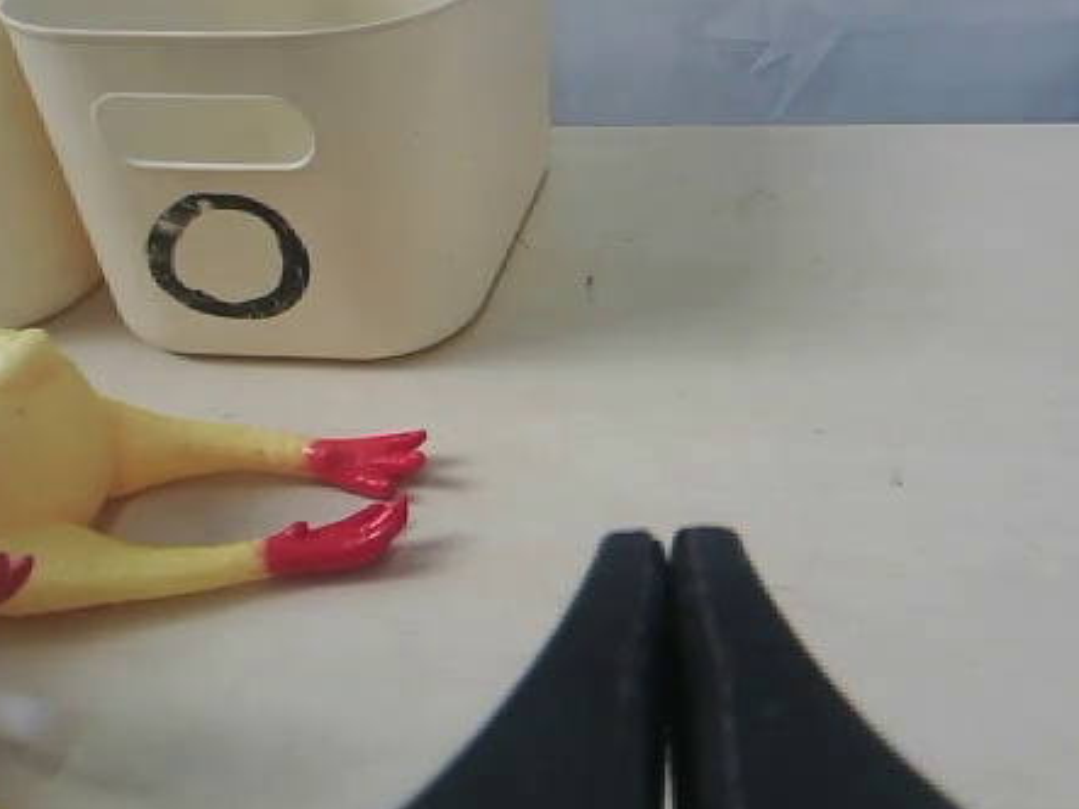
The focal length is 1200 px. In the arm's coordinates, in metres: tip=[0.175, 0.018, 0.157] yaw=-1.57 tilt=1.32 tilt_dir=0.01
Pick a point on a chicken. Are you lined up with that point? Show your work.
Chicken: at (15, 454)
Going straight down, the gripper lands: below the image
Gap right in the image ≈ -0.197 m
Gap up in the image ≈ 0.192 m
Image right, in the arm's axes = (cos(yaw), sin(yaw)) = (cos(-1.57), sin(-1.57)) = (0.001, -1.000)
Image up, in the arm's axes = (-sin(yaw), cos(yaw)) = (1.000, 0.001)
Move = gap right × image right + gap up × image up = -0.197 × (0.001, -1.000) + 0.192 × (1.000, 0.001) = (0.192, 0.197) m
Target = tip + move = (0.175, 0.018) + (0.192, 0.197) = (0.367, 0.215) m
Length of the move = √(0.192² + 0.197²) = 0.275 m
Lined up (within 0.02 m)? 0.275 ≥ 0.02, so no
